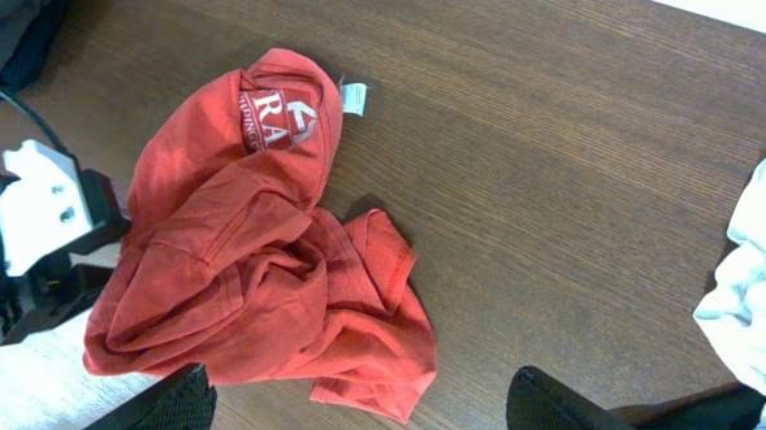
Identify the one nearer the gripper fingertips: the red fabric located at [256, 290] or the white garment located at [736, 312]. The red fabric
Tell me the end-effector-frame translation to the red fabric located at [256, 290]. Left 3.1 inches; down 3.9 inches; forward 7.7 inches
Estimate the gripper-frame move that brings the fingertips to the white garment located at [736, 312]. Right 10.8 inches; down 4.3 inches; forward 7.3 inches
